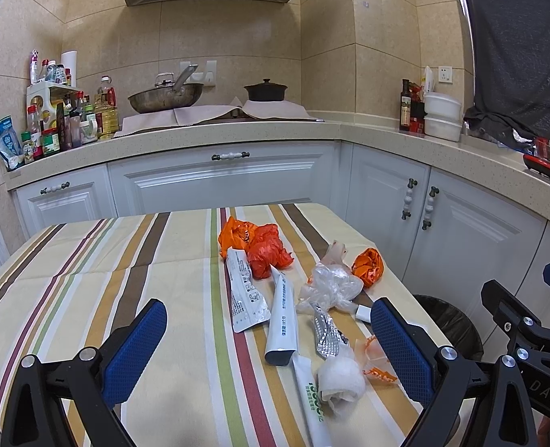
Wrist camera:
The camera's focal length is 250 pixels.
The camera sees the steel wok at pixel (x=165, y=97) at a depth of 745 mm.
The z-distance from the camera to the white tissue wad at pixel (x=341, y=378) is 155 mm.
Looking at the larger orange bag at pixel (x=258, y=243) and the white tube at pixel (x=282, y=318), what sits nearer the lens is the white tube.
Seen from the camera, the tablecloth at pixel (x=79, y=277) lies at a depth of 297 mm.
